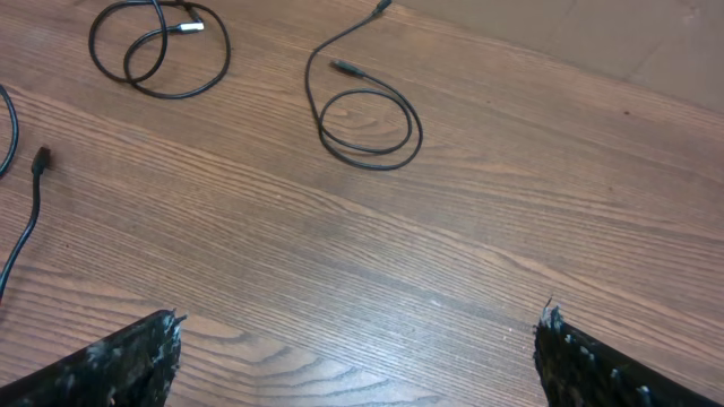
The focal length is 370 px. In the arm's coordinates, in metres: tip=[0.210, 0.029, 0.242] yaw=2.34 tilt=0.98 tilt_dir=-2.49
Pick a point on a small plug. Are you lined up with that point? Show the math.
Small plug: at (41, 162)
Where the gripper would land, going straight down: (309, 385)
Error right in the picture ≈ -0.272 m
Error up in the picture ≈ 0.184 m
Picture right, in the arm's axes = (cos(yaw), sin(yaw)) = (cos(2.34), sin(2.34)) = (-0.696, 0.718)
Picture up, in the arm's axes = (-sin(yaw), cos(yaw)) = (-0.718, -0.696)
Move = error right × picture right + error up × picture up = -0.272 × (-0.696, 0.718) + 0.184 × (-0.718, -0.696) = (0.057, -0.323) m
Target = tip + move = (0.210, 0.029) + (0.057, -0.323) = (0.267, -0.294) m
Length of the move = √(0.057² + (-0.323)²) = 0.328 m
Lined up (within 0.02 m)? 0.328 ≥ 0.02, so no
